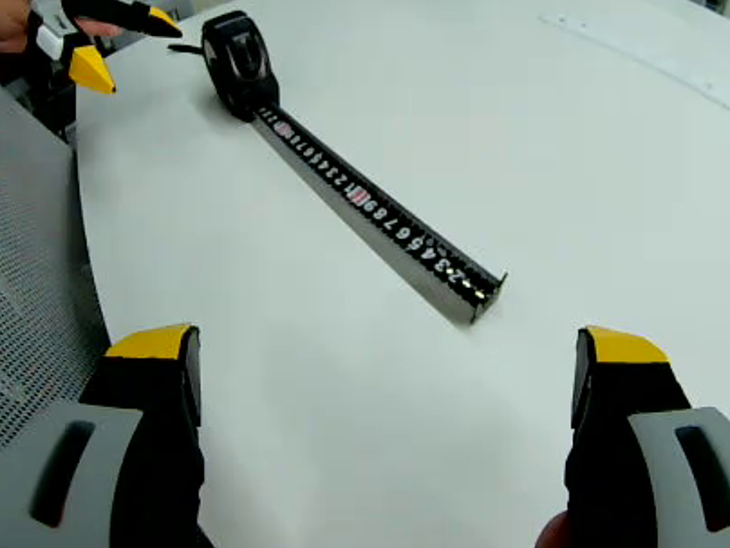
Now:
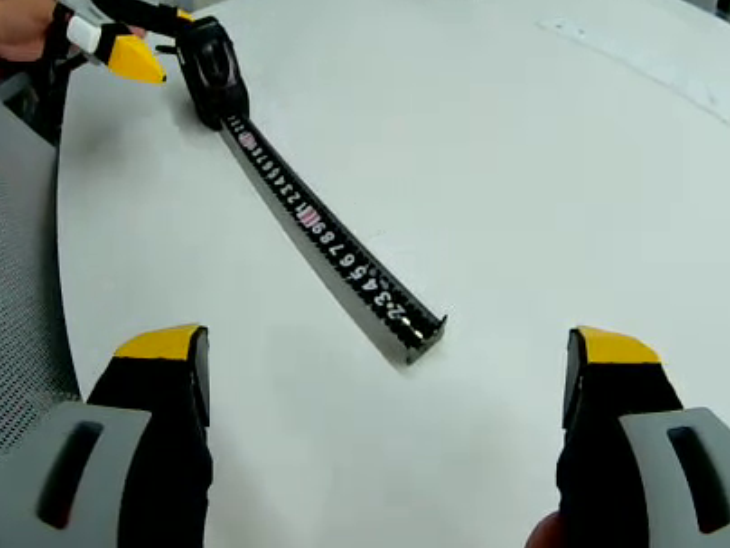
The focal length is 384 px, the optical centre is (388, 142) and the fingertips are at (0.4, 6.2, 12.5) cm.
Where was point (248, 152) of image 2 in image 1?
[286, 140]
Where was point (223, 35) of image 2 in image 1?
[253, 28]
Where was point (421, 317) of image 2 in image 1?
[480, 279]
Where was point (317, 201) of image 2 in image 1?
[365, 181]
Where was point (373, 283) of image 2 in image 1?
[431, 251]
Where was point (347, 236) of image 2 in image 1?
[400, 211]
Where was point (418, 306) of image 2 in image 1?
[477, 269]
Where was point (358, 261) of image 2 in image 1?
[414, 233]
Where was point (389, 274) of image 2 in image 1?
[446, 241]
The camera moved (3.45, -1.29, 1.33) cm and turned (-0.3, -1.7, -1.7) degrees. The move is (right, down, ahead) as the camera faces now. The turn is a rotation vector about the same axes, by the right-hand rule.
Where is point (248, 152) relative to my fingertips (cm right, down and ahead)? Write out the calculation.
Same point in image 1: (286, 140)
Lens distortion: too large to triangulate
Estimated depth ≈ 27.1 cm
Right of the camera ≈ -10.4 cm
Down from the camera ≈ 0.8 cm
Offset = (right, down, depth) - fingertips = (-10.4, 0.8, 27.1) - (0.4, 6.2, 12.5) = (-10.8, -5.4, 14.6) cm
Would closing now pinch that exact spot? no
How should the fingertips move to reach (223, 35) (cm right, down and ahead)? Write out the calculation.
Same point in image 1: (253, 28)
Lens distortion: too large to triangulate
Estimated depth ≈ 28.5 cm
Right of the camera ≈ -13.5 cm
Down from the camera ≈ -8.8 cm
Offset = (right, down, depth) - fingertips = (-13.5, -8.8, 28.5) - (0.4, 6.2, 12.5) = (-13.9, -15.0, 16.0) cm
Would closing now pinch that exact spot? no
